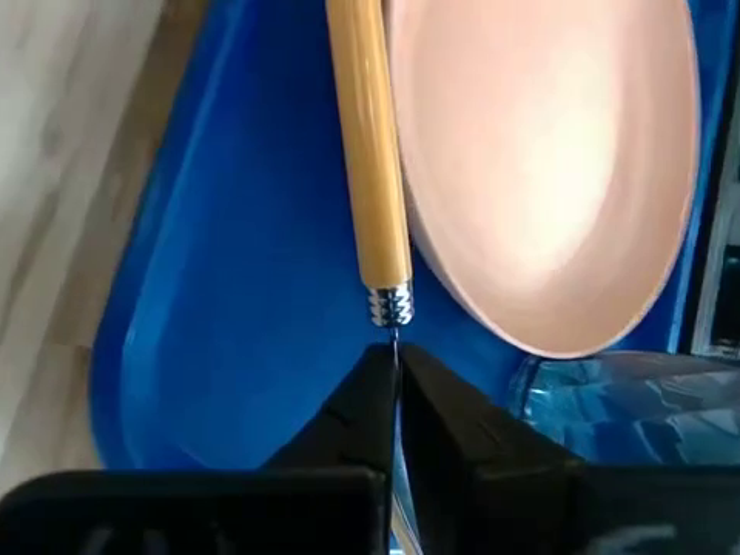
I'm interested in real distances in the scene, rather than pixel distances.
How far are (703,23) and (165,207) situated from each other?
0.43 metres

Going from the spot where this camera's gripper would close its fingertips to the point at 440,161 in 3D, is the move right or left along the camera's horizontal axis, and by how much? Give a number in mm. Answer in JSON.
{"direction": "right", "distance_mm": 25}

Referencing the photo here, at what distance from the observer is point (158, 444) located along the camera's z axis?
0.520ft

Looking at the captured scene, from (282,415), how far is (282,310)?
0.136 ft

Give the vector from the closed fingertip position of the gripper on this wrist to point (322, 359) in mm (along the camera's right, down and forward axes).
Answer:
(-26, 15, 94)

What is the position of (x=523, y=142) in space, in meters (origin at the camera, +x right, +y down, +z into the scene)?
(0.079, -0.070, 0.263)

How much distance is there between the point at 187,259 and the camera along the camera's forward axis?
16.7cm

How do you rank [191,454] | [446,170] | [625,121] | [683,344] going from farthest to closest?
[683,344] → [625,121] → [446,170] → [191,454]

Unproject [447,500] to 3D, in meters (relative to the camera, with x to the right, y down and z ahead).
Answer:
(0.010, 0.030, 0.068)

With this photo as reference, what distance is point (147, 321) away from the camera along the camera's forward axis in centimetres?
15.3

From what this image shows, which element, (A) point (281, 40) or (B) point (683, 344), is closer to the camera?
(A) point (281, 40)

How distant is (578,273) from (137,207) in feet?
0.80

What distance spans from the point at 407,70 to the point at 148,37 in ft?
0.33

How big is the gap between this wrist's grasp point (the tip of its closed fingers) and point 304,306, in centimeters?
9.3

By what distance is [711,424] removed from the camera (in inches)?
8.29

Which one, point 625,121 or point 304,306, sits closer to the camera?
point 304,306

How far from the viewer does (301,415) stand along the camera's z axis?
19.9 centimetres

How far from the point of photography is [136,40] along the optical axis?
0.15m

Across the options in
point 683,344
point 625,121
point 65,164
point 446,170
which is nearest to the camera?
point 65,164

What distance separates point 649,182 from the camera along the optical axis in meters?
0.32

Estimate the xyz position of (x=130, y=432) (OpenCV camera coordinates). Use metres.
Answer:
(-0.070, 0.045, 0.142)

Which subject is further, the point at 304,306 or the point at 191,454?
the point at 304,306

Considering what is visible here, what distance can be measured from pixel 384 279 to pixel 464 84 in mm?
170

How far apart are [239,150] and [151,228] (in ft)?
0.15

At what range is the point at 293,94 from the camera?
18.7 centimetres

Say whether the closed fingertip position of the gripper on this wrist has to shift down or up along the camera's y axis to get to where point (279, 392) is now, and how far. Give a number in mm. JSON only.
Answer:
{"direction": "down", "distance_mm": 26}

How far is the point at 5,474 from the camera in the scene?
0.14 metres
